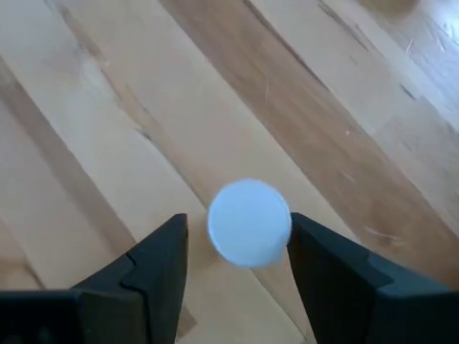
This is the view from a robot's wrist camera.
Hey, how wide's the white cap? Report lengths in cm.
2.5
